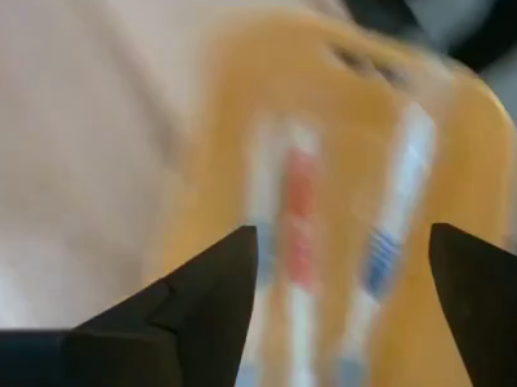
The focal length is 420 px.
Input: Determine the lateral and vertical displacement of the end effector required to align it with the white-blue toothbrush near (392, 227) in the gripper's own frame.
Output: The alignment correction needed for the white-blue toothbrush near (392, 227) in the gripper's frame is 3.1 cm right and 4.9 cm down.
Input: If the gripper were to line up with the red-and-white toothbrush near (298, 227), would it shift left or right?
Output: Left, as far as I can tell.
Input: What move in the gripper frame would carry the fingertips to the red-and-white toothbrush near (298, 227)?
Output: Move 1.7 cm left, 5.5 cm down and 10.2 cm forward.
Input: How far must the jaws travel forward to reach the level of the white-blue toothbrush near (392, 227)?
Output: Looks like 9.2 cm.
